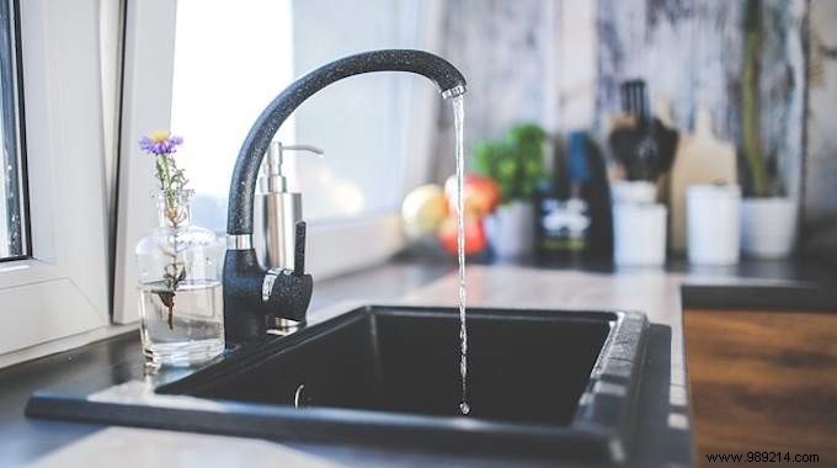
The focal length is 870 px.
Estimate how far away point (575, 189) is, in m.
2.152
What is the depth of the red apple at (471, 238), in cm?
214.1
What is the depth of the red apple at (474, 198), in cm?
215.2
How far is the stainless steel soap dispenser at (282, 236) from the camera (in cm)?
114.0
